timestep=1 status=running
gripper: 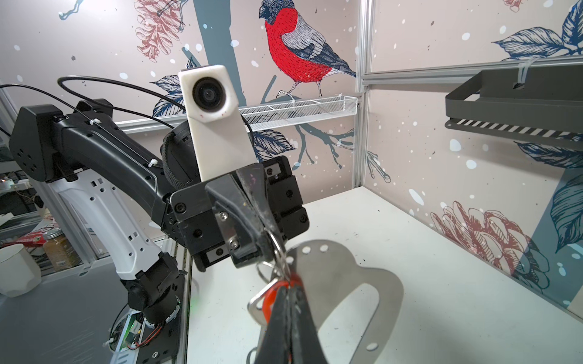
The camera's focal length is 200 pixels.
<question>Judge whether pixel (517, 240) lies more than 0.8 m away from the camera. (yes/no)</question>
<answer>no</answer>
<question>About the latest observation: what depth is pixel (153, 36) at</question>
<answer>0.552 m</answer>
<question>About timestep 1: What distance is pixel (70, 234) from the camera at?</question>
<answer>0.602 m</answer>
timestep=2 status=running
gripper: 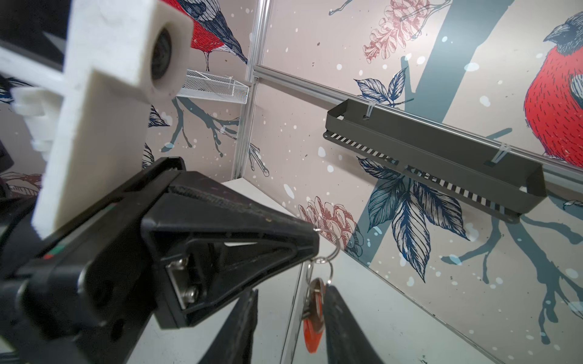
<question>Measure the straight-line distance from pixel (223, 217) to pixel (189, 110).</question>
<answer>0.693 m</answer>
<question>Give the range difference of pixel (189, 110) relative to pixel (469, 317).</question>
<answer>0.144 m</answer>
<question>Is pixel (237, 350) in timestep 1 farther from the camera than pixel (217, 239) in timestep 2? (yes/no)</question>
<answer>yes</answer>
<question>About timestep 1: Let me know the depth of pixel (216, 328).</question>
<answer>0.436 m</answer>
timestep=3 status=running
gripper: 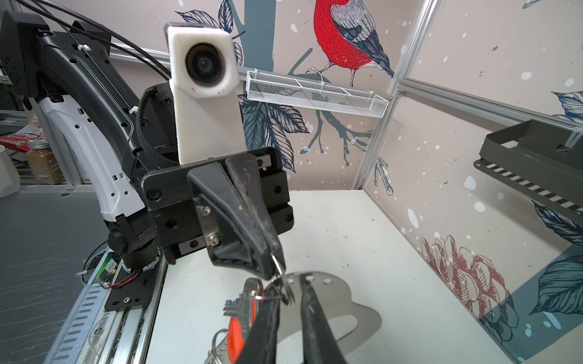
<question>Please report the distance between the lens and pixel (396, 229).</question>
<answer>0.721 m</answer>
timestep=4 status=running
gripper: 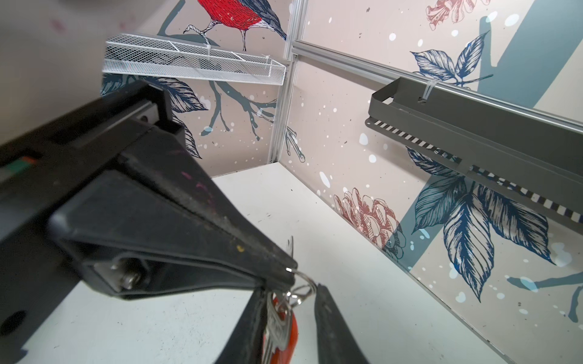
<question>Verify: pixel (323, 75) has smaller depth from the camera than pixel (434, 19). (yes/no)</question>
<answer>no</answer>
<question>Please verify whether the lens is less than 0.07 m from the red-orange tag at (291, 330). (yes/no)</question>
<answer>no</answer>
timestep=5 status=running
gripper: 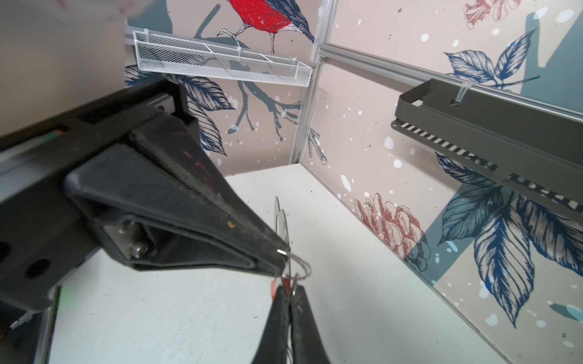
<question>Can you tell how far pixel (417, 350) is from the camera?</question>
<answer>0.405 m</answer>
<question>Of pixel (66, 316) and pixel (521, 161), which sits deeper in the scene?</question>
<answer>pixel (66, 316)</answer>
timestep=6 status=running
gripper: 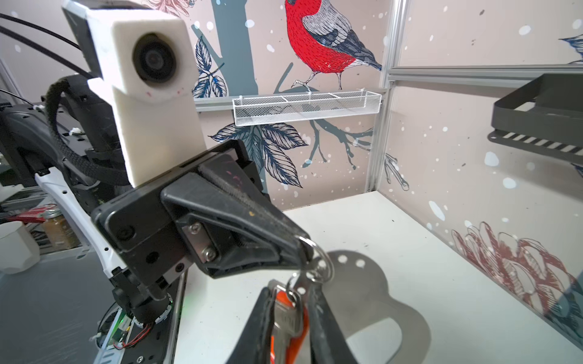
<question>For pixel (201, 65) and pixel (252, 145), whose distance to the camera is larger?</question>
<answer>pixel (252, 145)</answer>
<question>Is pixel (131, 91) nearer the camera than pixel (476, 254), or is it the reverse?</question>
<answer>pixel (131, 91)</answer>
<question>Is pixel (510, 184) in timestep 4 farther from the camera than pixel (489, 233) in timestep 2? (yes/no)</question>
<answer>no</answer>
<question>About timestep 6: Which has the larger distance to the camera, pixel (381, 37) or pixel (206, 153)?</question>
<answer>pixel (381, 37)</answer>
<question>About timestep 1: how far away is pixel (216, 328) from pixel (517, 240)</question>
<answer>0.713 m</answer>
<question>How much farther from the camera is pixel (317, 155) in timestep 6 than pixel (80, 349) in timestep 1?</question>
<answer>0.360 m</answer>
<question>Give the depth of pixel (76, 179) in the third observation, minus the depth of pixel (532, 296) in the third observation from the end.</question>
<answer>0.187 m</answer>
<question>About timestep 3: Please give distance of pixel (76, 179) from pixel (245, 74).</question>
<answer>0.582 m</answer>
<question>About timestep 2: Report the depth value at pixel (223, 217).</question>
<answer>0.095 m</answer>
